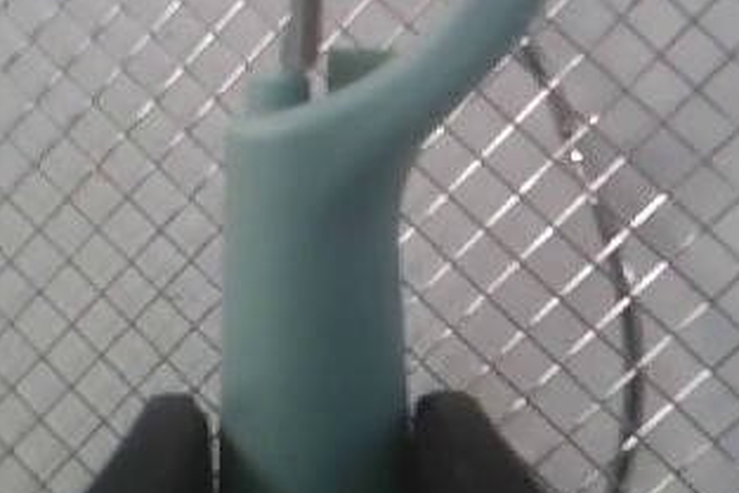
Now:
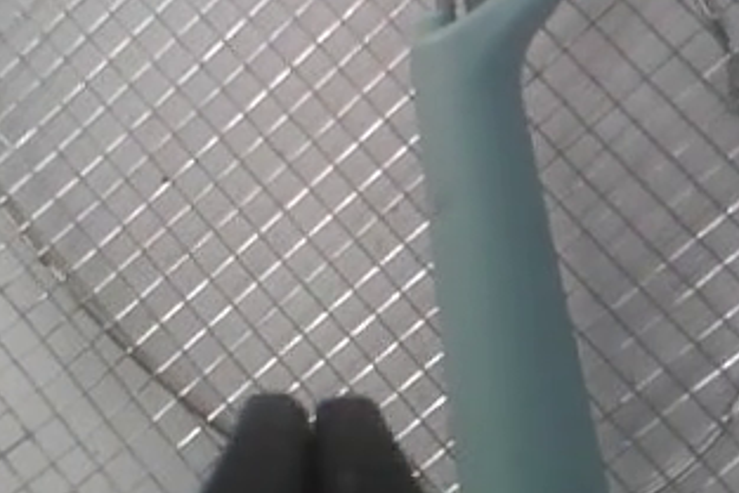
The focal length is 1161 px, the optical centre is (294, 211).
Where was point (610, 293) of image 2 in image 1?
hidden
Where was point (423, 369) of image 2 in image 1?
out of view
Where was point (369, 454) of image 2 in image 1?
on the gripper
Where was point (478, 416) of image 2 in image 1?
out of view
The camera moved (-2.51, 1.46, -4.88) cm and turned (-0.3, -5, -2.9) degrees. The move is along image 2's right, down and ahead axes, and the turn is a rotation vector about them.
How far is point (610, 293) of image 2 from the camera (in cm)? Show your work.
Same point in image 1: hidden, so can't triangulate
Depth by eye ≈ 20.3 cm
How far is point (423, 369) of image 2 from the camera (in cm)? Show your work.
Same point in image 1: out of view, so can't triangulate
Depth by eye ≈ 21.0 cm
